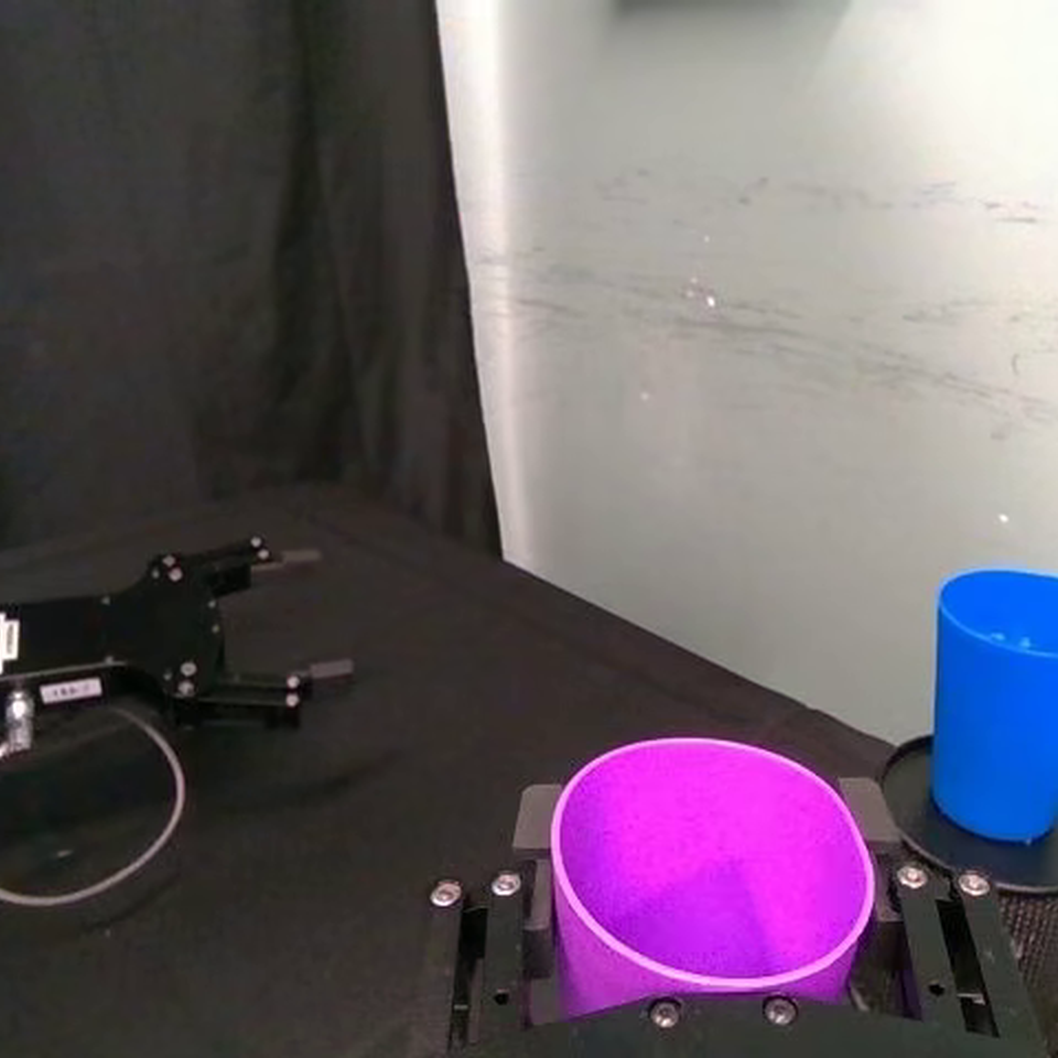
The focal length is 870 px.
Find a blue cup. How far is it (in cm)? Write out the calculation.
Location: (1019, 622)
Edge pixels: (951, 818), (1053, 579)
Apparent size = √((1053 - 951)² + (818 - 579)²) = 260 px
Physical size ≈ 9.5 cm
Distance from the camera = focal length × physical size / apparent size = 870 × 9.5 / 260 = 31.8 cm
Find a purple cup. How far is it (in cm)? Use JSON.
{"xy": [715, 871], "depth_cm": 16.5}
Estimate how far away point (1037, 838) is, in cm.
30.7
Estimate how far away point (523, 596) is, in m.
0.674
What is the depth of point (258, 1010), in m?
0.341
